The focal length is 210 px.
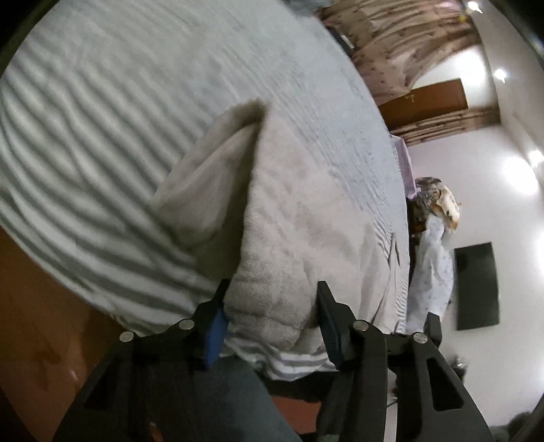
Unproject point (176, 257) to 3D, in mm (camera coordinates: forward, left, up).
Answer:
(136, 66, -19)

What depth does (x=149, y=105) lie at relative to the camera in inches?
4.97

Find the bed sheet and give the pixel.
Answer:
(102,119)

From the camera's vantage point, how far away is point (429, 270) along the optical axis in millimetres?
1538

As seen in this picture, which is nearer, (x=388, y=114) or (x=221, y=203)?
(x=221, y=203)

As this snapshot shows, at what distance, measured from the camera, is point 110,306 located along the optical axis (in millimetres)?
97

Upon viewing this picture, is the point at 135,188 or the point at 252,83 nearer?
the point at 135,188

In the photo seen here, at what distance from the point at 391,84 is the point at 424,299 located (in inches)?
122.37

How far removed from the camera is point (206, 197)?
0.127 meters

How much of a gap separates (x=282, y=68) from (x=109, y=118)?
296mm

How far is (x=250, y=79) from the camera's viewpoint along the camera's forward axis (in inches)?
8.46

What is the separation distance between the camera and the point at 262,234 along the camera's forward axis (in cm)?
9.9

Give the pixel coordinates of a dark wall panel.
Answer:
(476, 286)

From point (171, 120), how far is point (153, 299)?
13.8 cm

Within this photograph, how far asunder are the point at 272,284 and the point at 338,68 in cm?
88.6

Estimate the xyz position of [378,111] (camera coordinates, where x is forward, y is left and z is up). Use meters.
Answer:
(1.217, -0.795, 0.874)

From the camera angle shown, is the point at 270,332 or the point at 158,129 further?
the point at 158,129

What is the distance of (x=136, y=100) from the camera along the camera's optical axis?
11.8 cm

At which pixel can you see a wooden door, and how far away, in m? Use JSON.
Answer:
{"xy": [425, 102], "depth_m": 2.340}

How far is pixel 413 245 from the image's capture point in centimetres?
184.6
